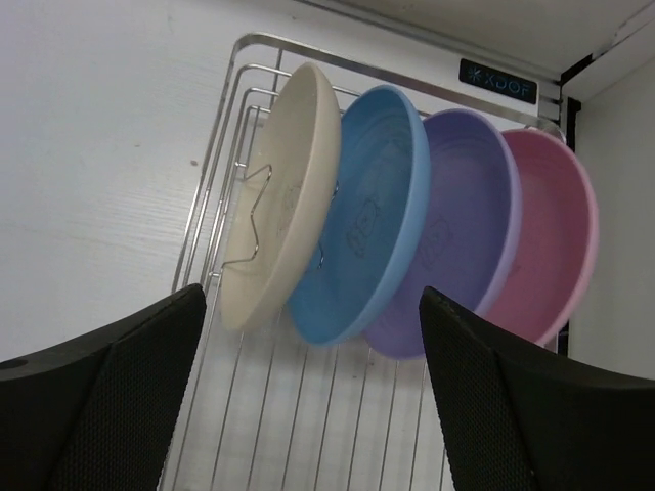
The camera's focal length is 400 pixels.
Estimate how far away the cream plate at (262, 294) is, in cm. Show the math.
Physical size ≈ 16.4 cm
Edge pixels: (246, 329), (321, 72)
Size in the image = sqrt((321 - 246)^2 + (329 - 72)^2) = 268 px
Depth = focal length * physical size / size in the image = 400 * 16.4 / 268 = 24.5 cm
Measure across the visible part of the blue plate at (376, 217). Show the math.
Physical size ≈ 16.4 cm
Edge pixels: (333, 343), (405, 96)
Size in the image = sqrt((405 - 333)^2 + (343 - 96)^2) = 257 px
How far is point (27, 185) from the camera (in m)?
0.360
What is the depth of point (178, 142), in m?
0.397
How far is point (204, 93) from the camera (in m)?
0.410
